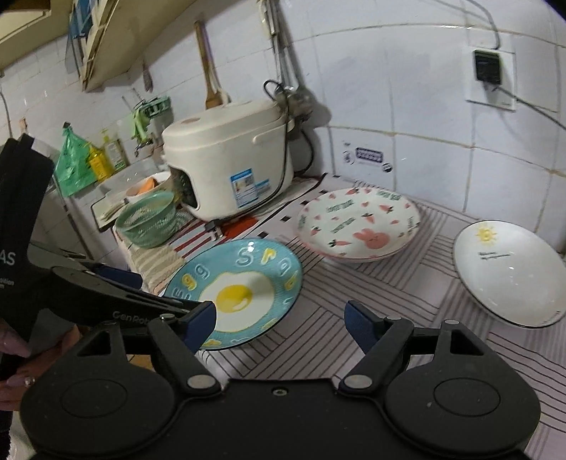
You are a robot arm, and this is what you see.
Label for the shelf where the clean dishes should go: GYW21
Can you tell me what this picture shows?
It shows a tiled kitchen counter with several plates, a white lidded appliance and some kitchen clutter, with black equipment in the foreground.
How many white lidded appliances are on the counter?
There is one white lidded appliance.
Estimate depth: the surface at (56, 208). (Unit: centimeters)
Its depth is about 117.1 centimeters.
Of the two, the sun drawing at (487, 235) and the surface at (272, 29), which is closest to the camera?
The sun drawing at (487, 235) is closest.
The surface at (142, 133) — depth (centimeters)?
It's roughly 94.7 centimeters from the lens.
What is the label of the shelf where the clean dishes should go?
GYW21
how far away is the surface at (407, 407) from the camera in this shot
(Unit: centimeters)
Close to 4.3 centimeters.
